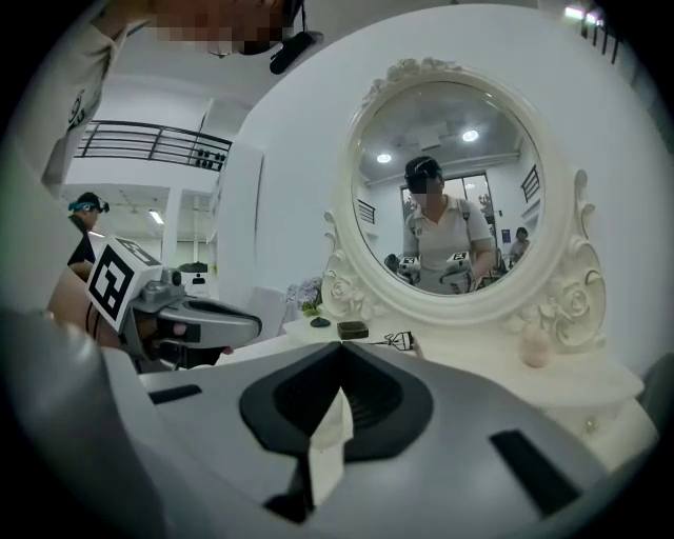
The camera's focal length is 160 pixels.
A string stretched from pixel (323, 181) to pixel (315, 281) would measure 35.8 centimeters.
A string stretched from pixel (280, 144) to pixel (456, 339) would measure 123.6 centimeters.
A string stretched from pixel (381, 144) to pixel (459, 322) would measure 47.8 centimeters.
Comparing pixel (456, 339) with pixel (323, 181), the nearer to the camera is pixel (456, 339).
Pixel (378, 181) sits 39.4 centimeters from the camera.
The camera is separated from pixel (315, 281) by 51.2 centimeters.
